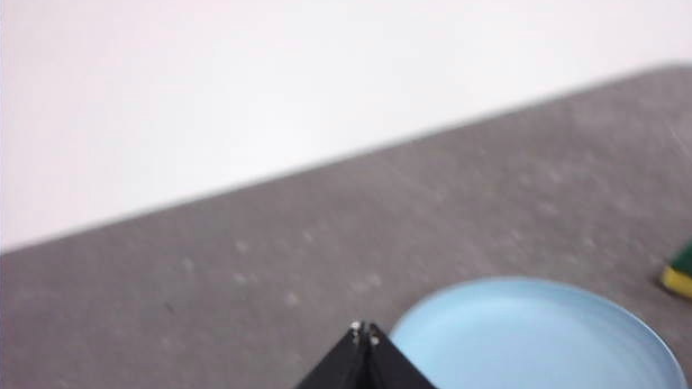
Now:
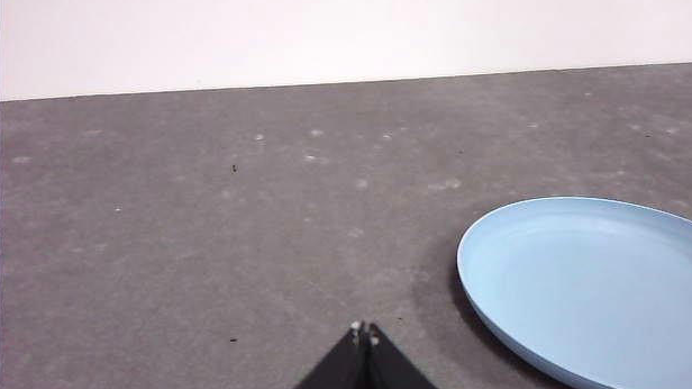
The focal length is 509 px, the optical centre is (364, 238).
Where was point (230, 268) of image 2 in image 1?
out of view
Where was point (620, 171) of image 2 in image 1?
[516, 234]
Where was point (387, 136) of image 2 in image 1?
[308, 237]
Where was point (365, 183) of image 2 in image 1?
[295, 298]
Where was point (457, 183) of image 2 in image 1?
[378, 279]
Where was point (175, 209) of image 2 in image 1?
[119, 372]
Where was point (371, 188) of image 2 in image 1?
[301, 302]
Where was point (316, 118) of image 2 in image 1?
[239, 229]
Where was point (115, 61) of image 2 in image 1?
[31, 211]
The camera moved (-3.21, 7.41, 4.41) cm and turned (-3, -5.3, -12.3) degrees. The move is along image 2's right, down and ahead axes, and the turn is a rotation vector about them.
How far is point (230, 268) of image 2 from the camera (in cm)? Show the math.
Same point in image 1: out of view, so can't triangulate
Depth ≈ 36.0 cm
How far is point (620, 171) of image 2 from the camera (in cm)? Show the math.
Same point in image 1: (516, 234)
Lens distortion: small
Without the rotation = (516, 234) rotated by (3, 5.3, 12.3) degrees = (569, 246)
Disparity in y = 246 − 171 = 75 px
Pixels from centre = 246 − 238 = 8 px
Depth = (focal length × move down − pixels from centre × move ahead) ÷ disparity = (509 × 7.41 − 8 × 4.41) ÷ 75 = (3771.69 − 35.28) ÷ 75 = 3736.41 ÷ 75 = 49.8 cm
